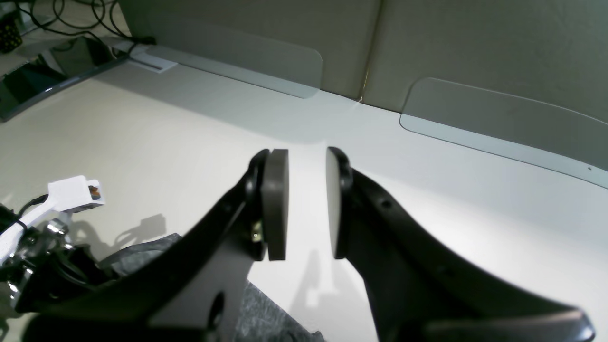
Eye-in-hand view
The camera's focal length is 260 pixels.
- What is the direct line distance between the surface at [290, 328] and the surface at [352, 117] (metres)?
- 0.457 m
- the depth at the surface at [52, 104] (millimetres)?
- 593 mm
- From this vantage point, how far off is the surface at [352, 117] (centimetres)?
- 61.5 cm
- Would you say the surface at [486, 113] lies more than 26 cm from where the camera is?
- yes
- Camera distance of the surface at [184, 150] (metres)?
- 0.513 m
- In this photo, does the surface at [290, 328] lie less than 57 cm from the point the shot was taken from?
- yes
